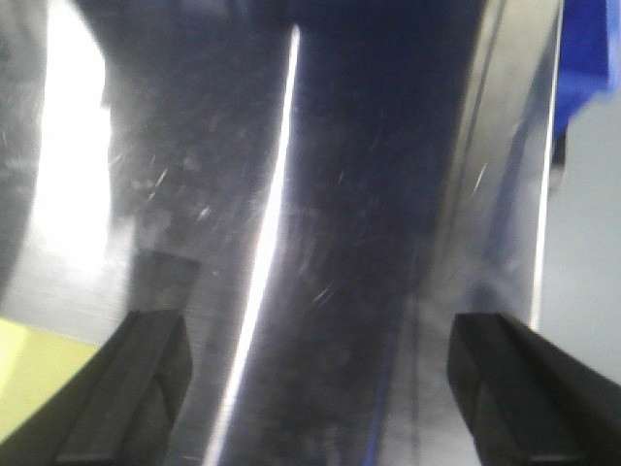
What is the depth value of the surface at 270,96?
Approximately 12.5 inches

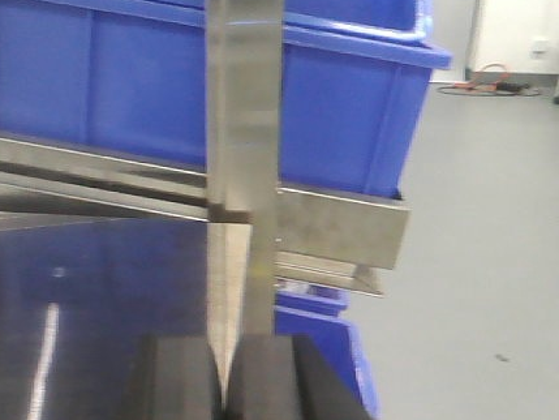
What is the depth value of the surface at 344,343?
Approximately 40.2 inches

